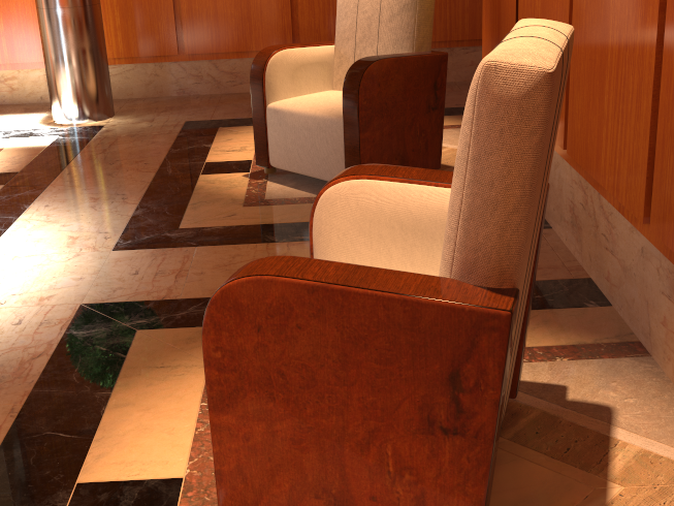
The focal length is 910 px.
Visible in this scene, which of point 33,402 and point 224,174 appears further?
point 224,174

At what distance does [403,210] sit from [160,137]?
3.38m

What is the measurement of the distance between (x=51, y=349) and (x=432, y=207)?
4.24 ft

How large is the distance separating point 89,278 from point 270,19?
3487 mm

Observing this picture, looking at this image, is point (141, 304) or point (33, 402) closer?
point (33, 402)

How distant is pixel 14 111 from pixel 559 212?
4.21 metres

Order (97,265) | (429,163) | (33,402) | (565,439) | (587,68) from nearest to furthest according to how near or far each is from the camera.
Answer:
(565,439)
(33,402)
(587,68)
(97,265)
(429,163)

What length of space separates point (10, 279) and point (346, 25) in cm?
198

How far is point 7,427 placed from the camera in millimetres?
2311

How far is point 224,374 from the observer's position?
170 cm

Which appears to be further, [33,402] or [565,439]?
[33,402]

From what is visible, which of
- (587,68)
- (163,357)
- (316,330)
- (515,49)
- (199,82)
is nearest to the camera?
(515,49)

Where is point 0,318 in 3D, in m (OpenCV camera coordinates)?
(-1.09, 0.21, 2.94)

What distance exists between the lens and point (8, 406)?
241cm

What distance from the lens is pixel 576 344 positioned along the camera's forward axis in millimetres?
2614

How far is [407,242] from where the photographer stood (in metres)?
2.17

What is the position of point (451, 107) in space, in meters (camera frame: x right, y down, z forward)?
(0.71, -0.90, 5.66)

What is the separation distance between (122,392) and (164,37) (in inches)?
169

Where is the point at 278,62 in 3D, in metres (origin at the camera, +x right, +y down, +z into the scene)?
(-0.27, -0.88, 4.22)

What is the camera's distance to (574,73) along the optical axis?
2986 millimetres

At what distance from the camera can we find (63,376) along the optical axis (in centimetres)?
255

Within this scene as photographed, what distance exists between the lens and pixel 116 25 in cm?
623

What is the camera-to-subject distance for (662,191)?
228 centimetres
